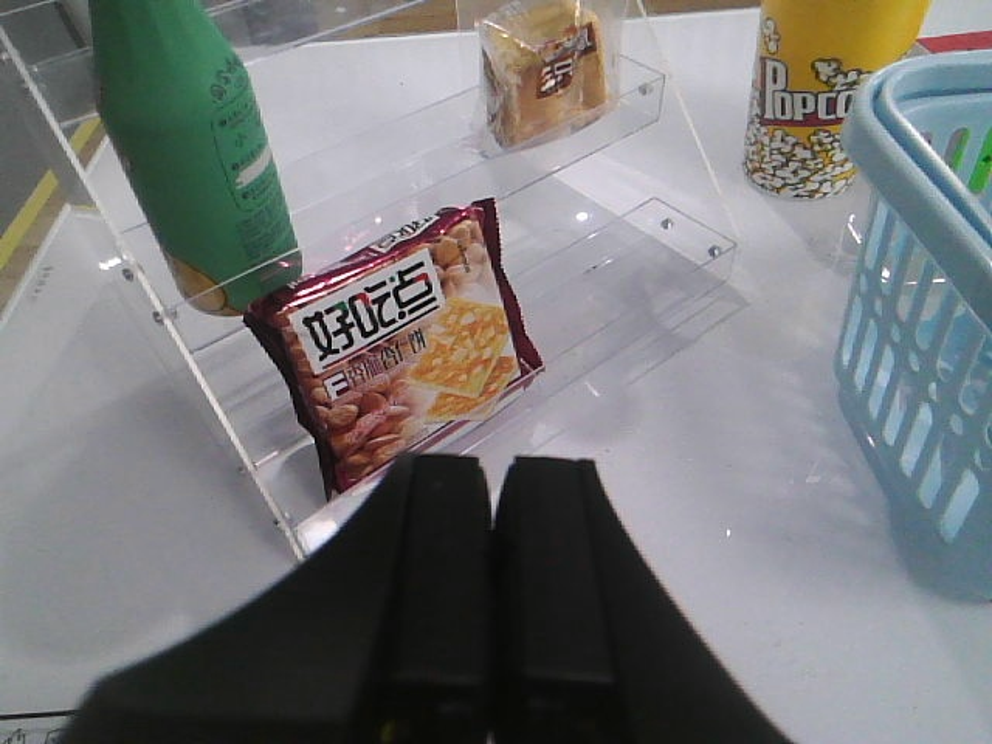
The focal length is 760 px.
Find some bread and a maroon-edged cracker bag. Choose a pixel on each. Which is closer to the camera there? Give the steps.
Bread: pixel (543, 72), depth ≈ 44.4 cm
Maroon-edged cracker bag: pixel (408, 344), depth ≈ 40.0 cm
Compare the depths: 40.0 < 44.4
Closer to the camera: maroon-edged cracker bag
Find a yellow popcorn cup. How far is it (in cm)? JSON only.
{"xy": [817, 95], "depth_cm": 53.8}
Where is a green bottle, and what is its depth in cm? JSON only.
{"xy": [194, 148], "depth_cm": 33.0}
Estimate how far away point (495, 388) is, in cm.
44.8
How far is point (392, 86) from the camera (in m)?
0.785
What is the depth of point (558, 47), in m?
0.440
